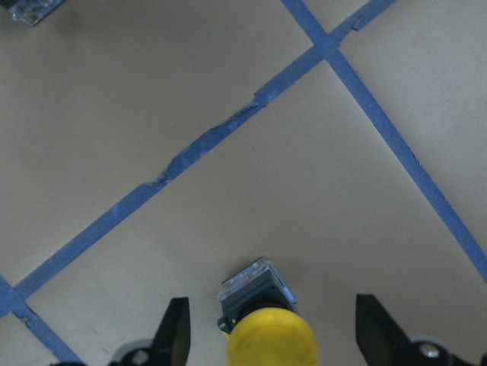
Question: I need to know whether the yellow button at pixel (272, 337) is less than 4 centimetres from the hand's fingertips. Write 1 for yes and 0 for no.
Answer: 1

